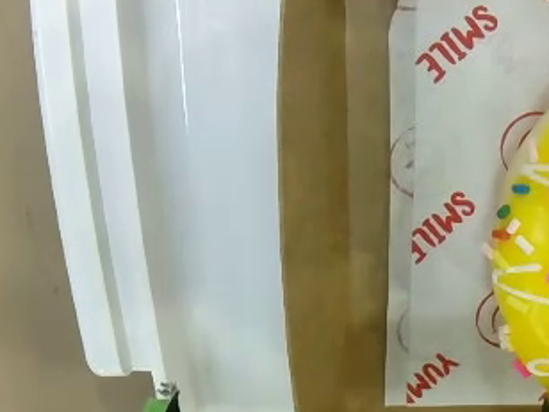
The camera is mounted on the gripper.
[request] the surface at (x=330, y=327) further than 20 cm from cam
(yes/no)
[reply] No.
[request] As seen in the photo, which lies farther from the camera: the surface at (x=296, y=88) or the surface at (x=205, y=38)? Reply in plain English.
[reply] The surface at (x=205, y=38) lies farther out.
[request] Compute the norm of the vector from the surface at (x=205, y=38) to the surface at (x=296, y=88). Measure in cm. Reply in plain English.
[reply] Looks like 3.2 cm.
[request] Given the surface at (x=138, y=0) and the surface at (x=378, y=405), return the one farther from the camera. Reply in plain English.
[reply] The surface at (x=378, y=405) is farther.
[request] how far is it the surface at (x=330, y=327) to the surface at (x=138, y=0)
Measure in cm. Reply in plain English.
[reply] approx 8.6 cm
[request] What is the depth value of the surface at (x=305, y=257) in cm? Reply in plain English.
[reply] Approximately 13.5 cm.
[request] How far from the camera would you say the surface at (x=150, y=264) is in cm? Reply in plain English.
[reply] 14.7 cm or so.
